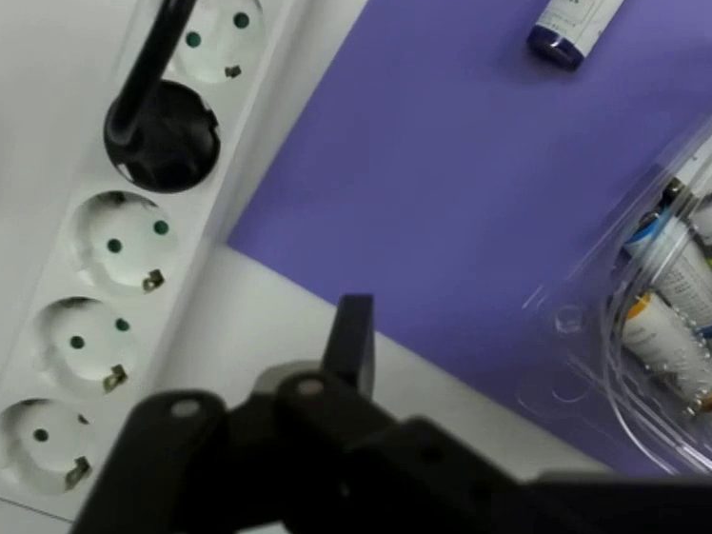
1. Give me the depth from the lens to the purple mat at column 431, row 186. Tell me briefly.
Looks like 29.3 cm.
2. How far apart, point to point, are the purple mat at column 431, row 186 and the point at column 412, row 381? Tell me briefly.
approx 8.8 cm
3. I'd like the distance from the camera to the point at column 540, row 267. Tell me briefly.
About 29.9 cm.
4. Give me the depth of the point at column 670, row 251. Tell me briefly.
I'd say 27.2 cm.
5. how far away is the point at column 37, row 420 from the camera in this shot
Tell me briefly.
It's about 29.6 cm away.
